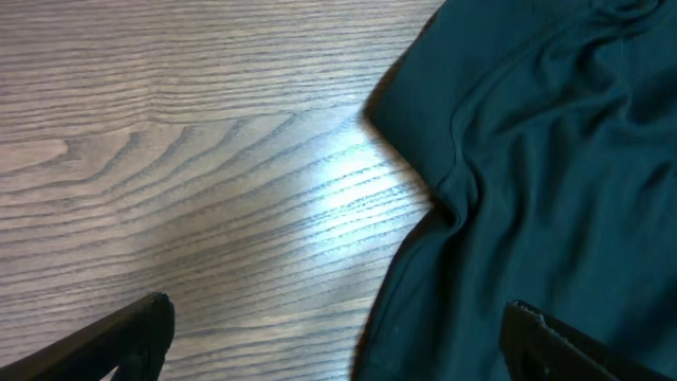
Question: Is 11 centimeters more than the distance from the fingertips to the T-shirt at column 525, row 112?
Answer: No

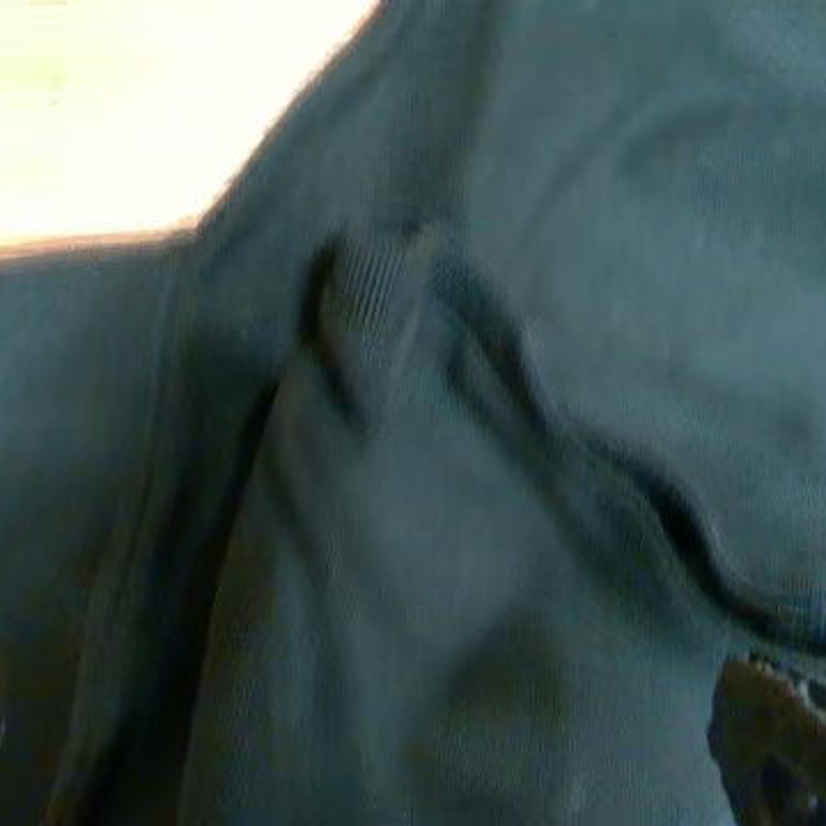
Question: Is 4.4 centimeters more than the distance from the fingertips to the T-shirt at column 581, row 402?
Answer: No

